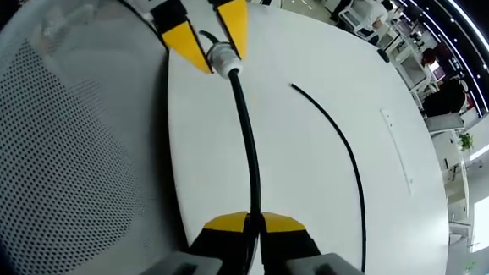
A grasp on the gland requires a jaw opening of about 0.019 m.
